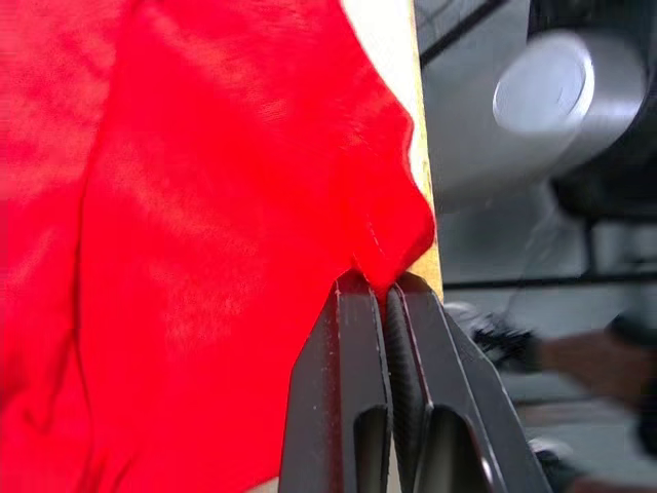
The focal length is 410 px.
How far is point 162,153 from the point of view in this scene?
0.12 metres

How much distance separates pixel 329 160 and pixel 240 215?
0.03 meters

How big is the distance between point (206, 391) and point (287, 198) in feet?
0.18

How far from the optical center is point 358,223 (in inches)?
3.45

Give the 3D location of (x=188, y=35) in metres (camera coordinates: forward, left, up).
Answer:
(0.114, 0.040, 0.060)

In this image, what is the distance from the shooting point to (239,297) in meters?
0.11

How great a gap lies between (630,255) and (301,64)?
982 millimetres

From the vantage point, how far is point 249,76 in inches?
4.32

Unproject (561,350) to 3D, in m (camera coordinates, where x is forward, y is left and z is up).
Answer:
(0.791, -0.460, -0.209)

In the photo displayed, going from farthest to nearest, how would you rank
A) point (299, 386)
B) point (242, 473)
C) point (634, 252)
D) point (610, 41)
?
1. point (634, 252)
2. point (610, 41)
3. point (242, 473)
4. point (299, 386)

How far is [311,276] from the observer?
10.3 centimetres

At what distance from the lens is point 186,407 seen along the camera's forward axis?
0.352 ft

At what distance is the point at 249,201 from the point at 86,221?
0.05 meters

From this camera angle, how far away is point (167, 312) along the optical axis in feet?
0.36

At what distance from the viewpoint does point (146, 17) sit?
11.7 centimetres

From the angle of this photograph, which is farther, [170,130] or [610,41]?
[610,41]

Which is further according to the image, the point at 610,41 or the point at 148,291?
the point at 610,41

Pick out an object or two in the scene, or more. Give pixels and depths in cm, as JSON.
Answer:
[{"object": "red cloth", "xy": [384, 273], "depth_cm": 8.2}]
